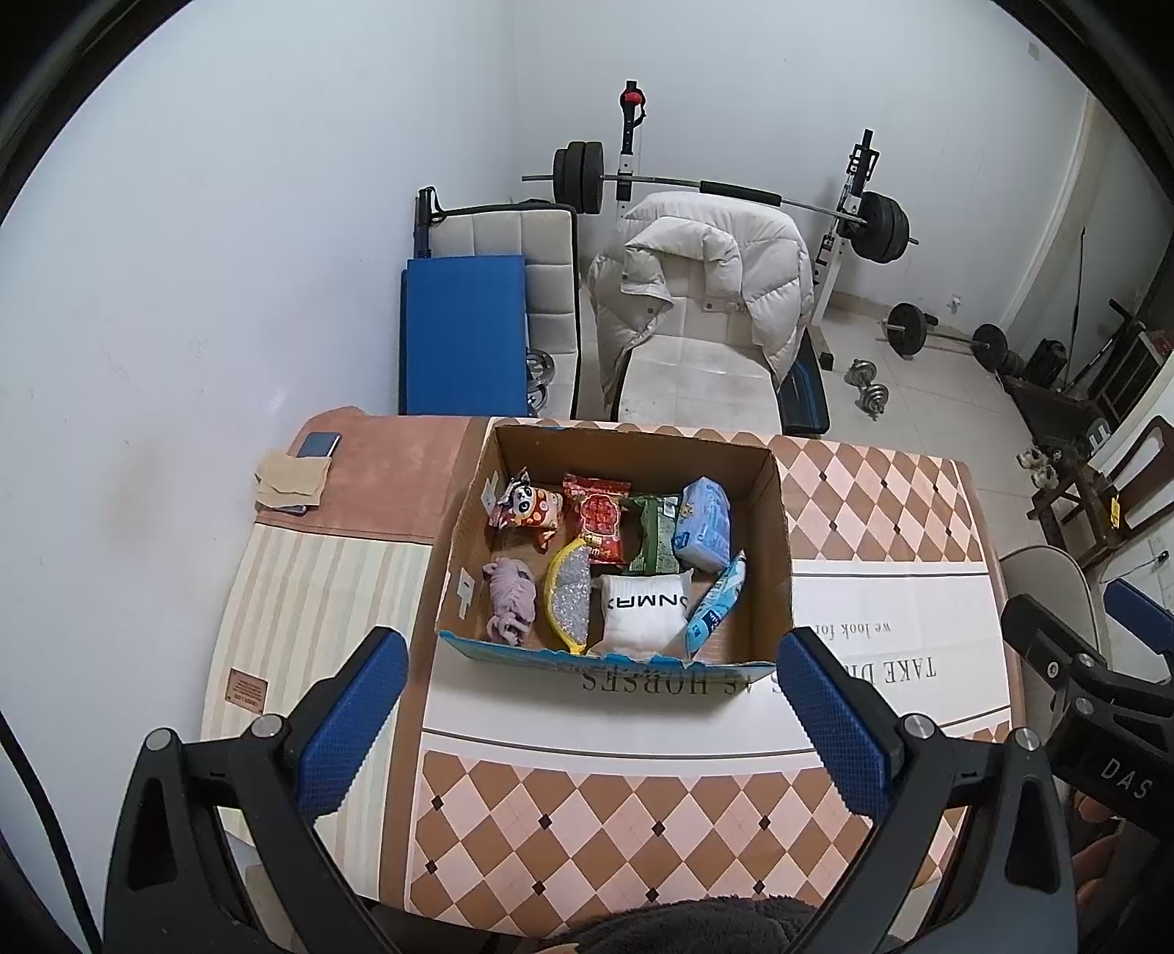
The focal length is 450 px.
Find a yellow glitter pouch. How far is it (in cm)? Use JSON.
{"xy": [569, 599], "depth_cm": 46.7}
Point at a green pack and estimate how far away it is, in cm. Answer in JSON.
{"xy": [654, 533], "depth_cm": 50.4}
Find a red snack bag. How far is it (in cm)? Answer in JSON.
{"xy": [600, 514], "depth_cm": 53.5}
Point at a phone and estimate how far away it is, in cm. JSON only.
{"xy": [320, 445], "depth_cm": 64.6}
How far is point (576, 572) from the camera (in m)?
0.48
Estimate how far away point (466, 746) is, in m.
0.43
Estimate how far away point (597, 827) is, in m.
0.38
